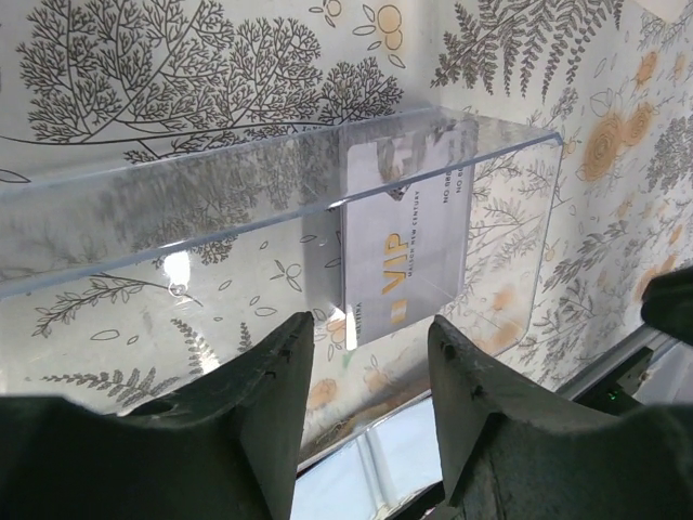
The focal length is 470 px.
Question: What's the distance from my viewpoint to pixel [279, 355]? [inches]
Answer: About 4.1 inches from the camera.

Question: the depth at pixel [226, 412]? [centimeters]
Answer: Approximately 7.2 centimeters.

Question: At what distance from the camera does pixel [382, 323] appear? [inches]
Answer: Roughly 8.0 inches.

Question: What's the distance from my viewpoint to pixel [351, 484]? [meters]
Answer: Somewhere near 0.282 meters.

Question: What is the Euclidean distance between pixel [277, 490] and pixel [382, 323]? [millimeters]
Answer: Around 117 millimeters, point to point.

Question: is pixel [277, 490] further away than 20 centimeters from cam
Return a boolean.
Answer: False

